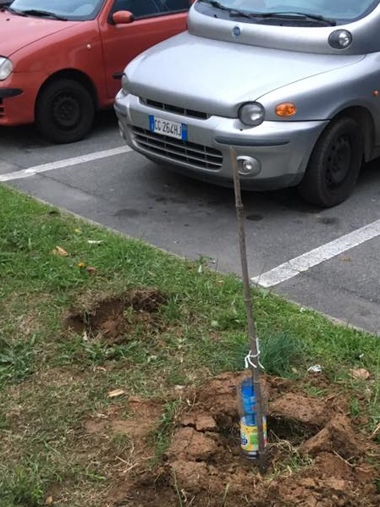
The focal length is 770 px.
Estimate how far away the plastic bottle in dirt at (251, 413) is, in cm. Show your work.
Endpoints: (250, 376), (254, 459)
Actual size ~ 29.3 cm
Size in the image = sqrt((254 - 250)**2 + (459 - 376)**2) = 83 px
Depth = focal length * actual size / size in the image = 770 * 29.3 / 83 = 271.8 cm
